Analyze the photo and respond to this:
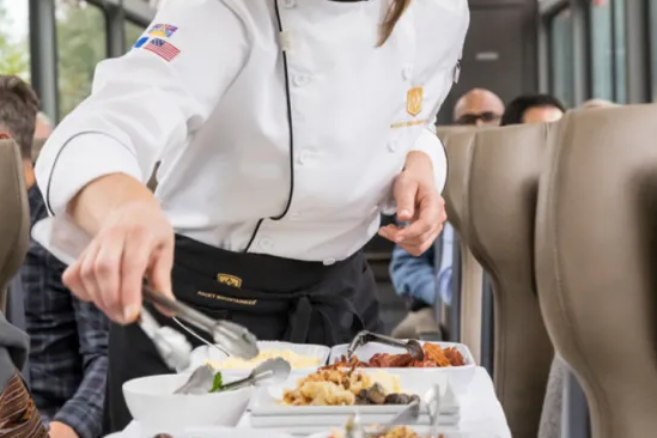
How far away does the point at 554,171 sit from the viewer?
5.06 ft

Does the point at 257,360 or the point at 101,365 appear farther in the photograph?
the point at 101,365

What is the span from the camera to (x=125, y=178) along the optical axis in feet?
4.93

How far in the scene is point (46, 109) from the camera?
9.23 meters

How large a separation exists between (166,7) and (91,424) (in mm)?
1162

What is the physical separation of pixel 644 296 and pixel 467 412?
1.30 feet

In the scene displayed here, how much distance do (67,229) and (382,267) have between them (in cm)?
678

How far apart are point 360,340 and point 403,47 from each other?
0.53 meters

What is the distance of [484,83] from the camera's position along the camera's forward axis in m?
15.4

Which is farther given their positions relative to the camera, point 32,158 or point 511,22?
point 511,22

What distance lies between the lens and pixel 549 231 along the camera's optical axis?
60.8 inches

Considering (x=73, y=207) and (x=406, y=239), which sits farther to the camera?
(x=406, y=239)

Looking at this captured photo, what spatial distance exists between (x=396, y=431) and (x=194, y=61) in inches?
29.5

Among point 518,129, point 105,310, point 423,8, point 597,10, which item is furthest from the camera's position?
point 597,10

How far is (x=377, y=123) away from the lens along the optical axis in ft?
7.53

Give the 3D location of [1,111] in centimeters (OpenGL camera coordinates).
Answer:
(-90, 30, -349)

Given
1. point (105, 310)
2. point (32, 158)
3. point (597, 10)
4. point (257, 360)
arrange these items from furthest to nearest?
point (597, 10)
point (32, 158)
point (257, 360)
point (105, 310)

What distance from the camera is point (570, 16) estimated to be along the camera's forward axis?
12938mm

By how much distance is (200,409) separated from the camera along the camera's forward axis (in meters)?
1.69

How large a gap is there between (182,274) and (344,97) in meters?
0.42

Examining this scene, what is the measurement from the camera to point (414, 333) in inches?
188

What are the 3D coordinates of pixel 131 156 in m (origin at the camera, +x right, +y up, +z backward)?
(-0.25, 0.08, -1.63)

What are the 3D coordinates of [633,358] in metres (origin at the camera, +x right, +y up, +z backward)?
(0.36, -0.16, -1.54)
